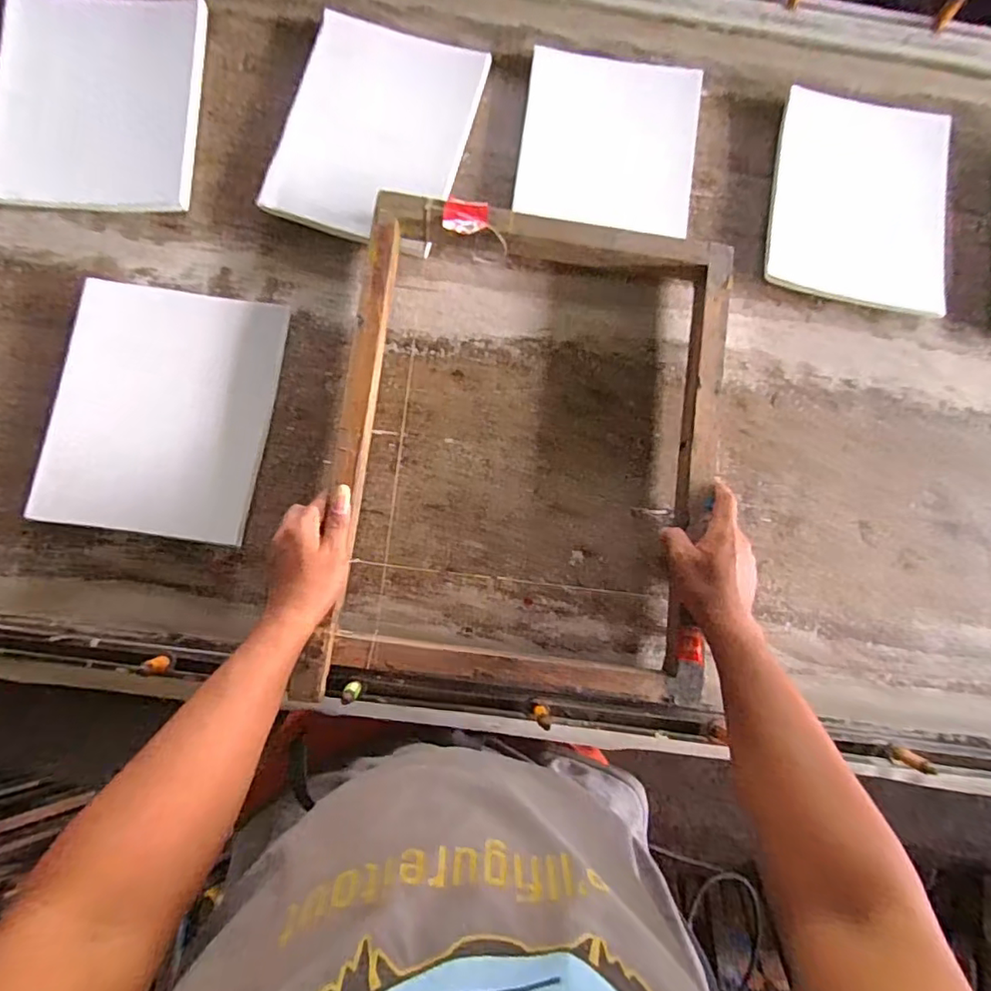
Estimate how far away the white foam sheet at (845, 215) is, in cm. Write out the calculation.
Edges: (856, 101), (857, 305)
Physical size ~ 25.2 cm
Size in pixels = sqrt((857 - 856)**2 + (305 - 101)**2) = 204 px
Focal length ~ 560 px
Depth = focal length * physical size / size in pixels = 560 * 25.2 / 204 = 69.2 cm
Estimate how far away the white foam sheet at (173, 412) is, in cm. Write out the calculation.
Edges: (180, 291), (136, 534)
Physical size ~ 27.3 cm
Size in pixels = sqrt((180 - 136)**2 + (534 - 291)**2) = 247 px
Depth = focal length * physical size / size in pixels = 560 * 27.3 / 247 = 61.9 cm
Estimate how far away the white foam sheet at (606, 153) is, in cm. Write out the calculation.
Edges: (522, 129), (695, 154)
Physical size ~ 21.4 cm
Size in pixels = sqrt((695 - 522)**2 + (154 - 129)**2) = 175 px
Depth = focal length * physical size / size in pixels = 560 * 21.4 / 175 = 68.5 cm
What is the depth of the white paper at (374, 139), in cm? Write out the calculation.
Edges: (408, 34), (340, 237)
Physical size ~ 25.5 cm
Size in pixels = sqrt((408 - 340)**2 + (237 - 34)**2) = 214 px
Depth = focal length * physical size / size in pixels = 560 * 25.5 / 214 = 66.7 cm
